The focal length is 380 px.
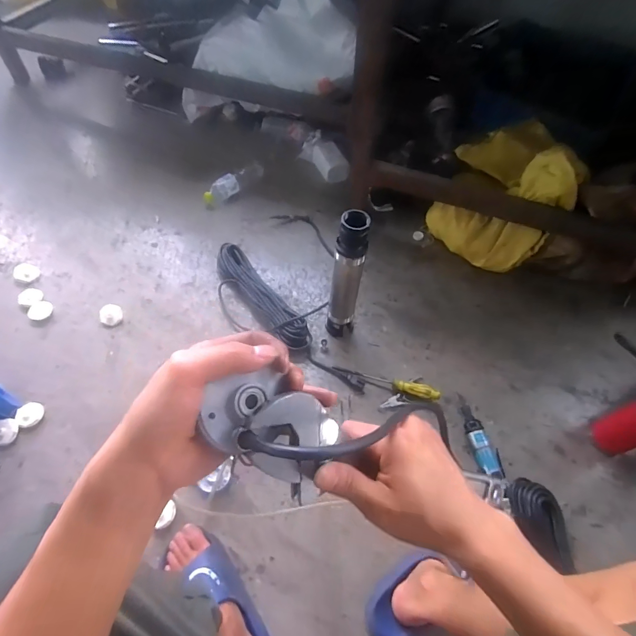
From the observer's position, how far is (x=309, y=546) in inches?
29.44

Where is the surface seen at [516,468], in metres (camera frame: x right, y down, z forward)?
(0.444, 0.337, 0.859)

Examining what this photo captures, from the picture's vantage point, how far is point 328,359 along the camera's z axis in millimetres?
1001

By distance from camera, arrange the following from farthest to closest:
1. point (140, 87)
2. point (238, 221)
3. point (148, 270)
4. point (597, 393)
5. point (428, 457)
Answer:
point (140, 87)
point (238, 221)
point (148, 270)
point (597, 393)
point (428, 457)

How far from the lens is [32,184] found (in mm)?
1389

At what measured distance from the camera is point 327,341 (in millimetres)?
1017

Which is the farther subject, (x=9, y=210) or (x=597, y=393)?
(x=9, y=210)

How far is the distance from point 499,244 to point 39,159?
169.4cm

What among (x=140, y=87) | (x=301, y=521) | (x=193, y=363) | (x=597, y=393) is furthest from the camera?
(x=140, y=87)

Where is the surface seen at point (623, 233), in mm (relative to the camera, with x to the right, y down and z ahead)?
(852, -236, 1067)

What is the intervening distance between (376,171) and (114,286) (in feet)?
2.777

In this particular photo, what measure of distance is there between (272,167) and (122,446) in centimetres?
138.0

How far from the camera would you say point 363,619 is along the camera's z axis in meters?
0.692

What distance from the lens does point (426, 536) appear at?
269 mm

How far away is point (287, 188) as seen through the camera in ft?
4.565

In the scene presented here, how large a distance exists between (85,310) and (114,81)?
1501mm

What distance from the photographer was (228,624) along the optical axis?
585 millimetres

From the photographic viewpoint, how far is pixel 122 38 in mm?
1965

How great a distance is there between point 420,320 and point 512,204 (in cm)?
42.7

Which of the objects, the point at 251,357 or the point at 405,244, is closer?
the point at 251,357

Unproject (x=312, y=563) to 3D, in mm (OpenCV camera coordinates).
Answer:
(-11, 471, 734)

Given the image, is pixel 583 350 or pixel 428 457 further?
pixel 583 350

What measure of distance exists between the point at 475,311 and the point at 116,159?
146.2 centimetres
